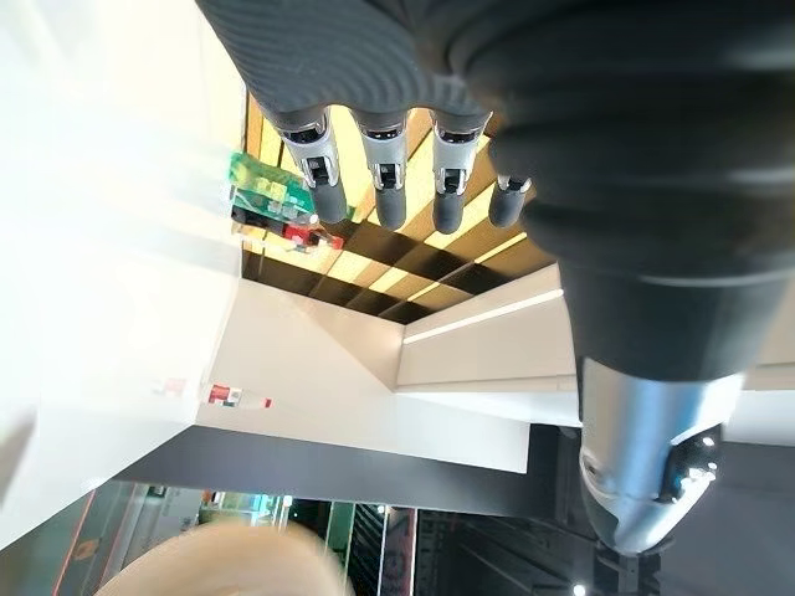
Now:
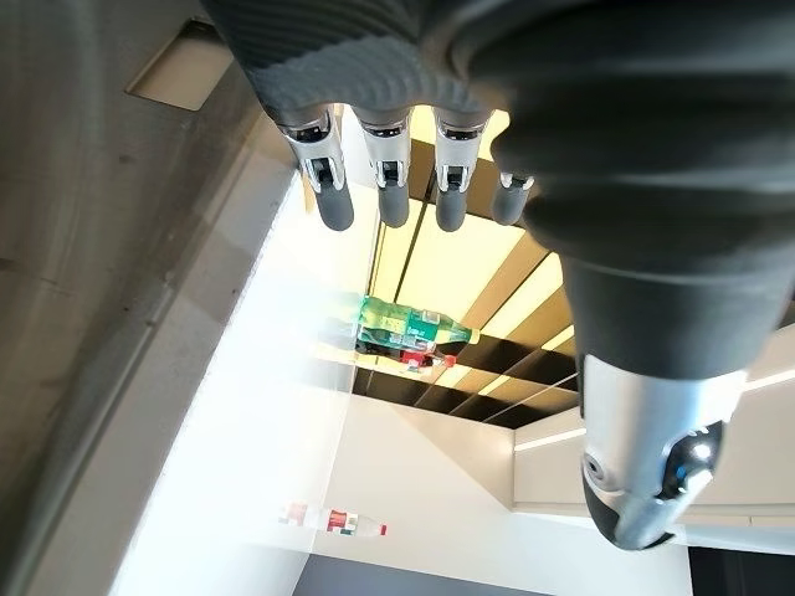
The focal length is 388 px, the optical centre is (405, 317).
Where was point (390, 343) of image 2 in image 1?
[269, 212]
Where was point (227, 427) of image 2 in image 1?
out of view
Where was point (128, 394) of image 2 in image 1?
out of view
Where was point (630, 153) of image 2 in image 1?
on the gripper
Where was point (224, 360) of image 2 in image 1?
out of view
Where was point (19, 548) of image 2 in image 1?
out of view
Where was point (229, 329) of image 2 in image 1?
out of view
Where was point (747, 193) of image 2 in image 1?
on the gripper
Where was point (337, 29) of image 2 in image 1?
on the gripper
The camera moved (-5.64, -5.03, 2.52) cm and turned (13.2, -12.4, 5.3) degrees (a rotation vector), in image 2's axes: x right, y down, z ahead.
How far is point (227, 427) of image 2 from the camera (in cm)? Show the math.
In image 1: out of view, so can't triangulate
Depth ≈ 10.6 cm
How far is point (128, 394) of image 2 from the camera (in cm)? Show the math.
In image 1: out of view, so can't triangulate
Depth ≈ 7.7 cm
